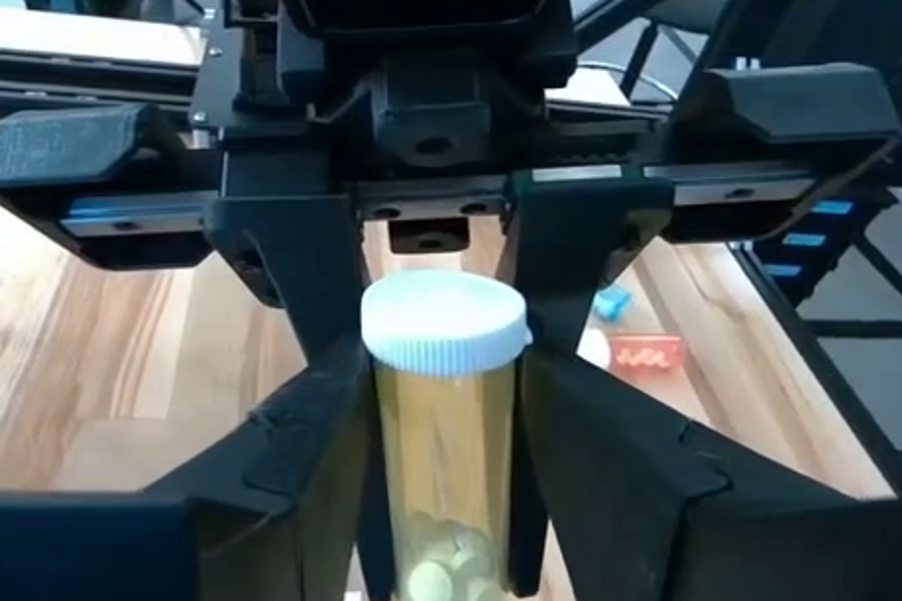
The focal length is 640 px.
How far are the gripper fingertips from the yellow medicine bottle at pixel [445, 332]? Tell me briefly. 1.7cm.
